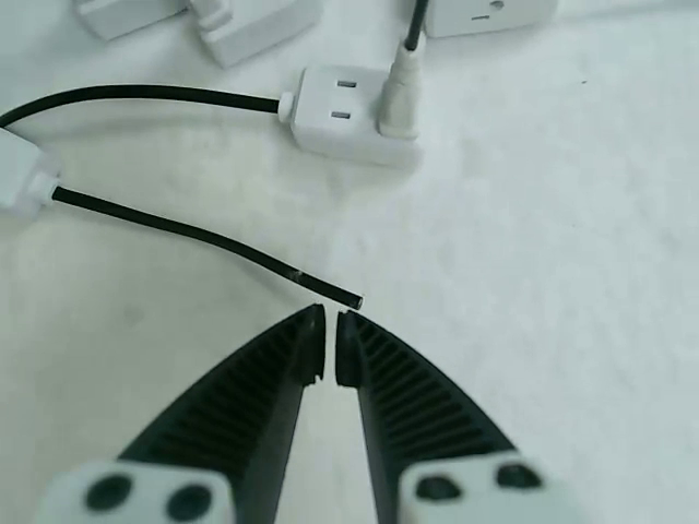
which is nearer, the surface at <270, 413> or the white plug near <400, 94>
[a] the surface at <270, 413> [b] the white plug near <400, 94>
a
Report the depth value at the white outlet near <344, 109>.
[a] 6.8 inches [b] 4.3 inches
a
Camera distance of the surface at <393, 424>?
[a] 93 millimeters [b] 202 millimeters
a
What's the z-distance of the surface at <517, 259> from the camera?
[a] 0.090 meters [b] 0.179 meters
b
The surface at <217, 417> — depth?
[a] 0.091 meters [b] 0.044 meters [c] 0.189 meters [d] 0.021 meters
a
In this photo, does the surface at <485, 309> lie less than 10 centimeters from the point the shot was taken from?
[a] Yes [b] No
b
